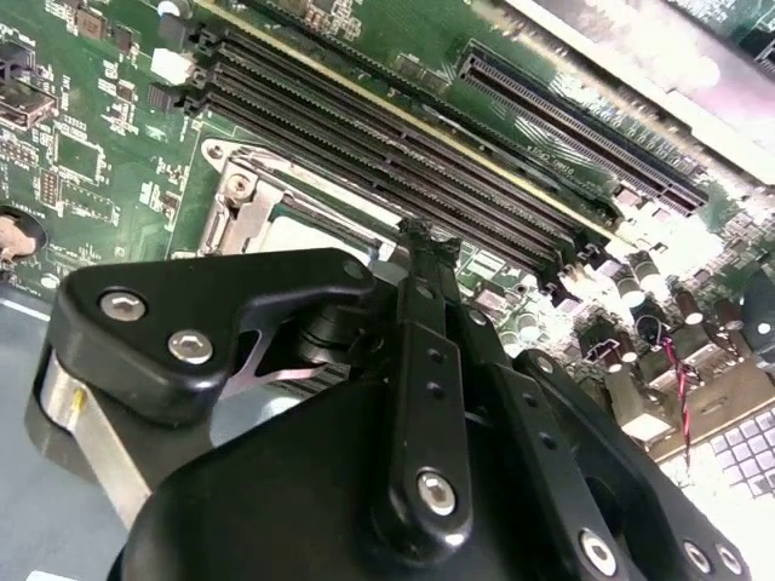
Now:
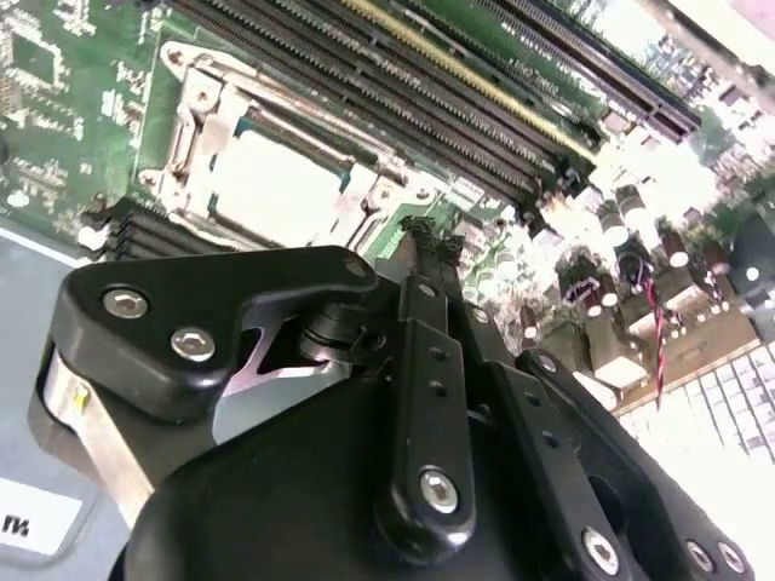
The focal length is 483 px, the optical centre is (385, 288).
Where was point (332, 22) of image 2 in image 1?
[364, 120]
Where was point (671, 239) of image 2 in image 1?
[684, 298]
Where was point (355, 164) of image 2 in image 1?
[383, 242]
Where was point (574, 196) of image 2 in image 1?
[594, 268]
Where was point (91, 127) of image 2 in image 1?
[128, 215]
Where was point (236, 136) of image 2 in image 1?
[270, 221]
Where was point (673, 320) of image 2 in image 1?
[691, 373]
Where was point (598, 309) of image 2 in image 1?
[619, 366]
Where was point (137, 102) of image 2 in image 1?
[174, 191]
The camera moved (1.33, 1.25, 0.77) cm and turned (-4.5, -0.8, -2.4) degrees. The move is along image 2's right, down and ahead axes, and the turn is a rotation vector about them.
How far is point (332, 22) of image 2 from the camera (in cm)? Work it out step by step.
Match in image 1: (364, 120)
Lens distortion: small
Without the rotation = (364, 120) rotated by (4.5, 0.8, 2.4) degrees = (378, 76)
Disparity in y = 76 - 22 = 54 px
Pixels from centre = 76 - 288 = -212 px
Depth = (focal length * move down - pixels from centre * move ahead) / disparity = (483 * 1.25 - (-212) * 0.77) / 54 = (603.75 - (-163.24)) / 54 = 766.99 / 54 = 14.2 cm
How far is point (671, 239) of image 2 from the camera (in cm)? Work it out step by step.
Match in image 1: (684, 298)
Lens distortion: small
Without the rotation = (684, 298) rotated by (4.5, 0.8, 2.4) degrees = (694, 273)
Disparity in y = 273 - 239 = 34 px
Pixels from centre = 273 - 288 = -15 px
Depth = (focal length * move down - pixels from centre * move ahead) / disparity = (483 * 1.25 - (-15) * 0.77) / 34 = (603.75 - (-11.55)) / 34 = 615.3 / 34 = 18.1 cm
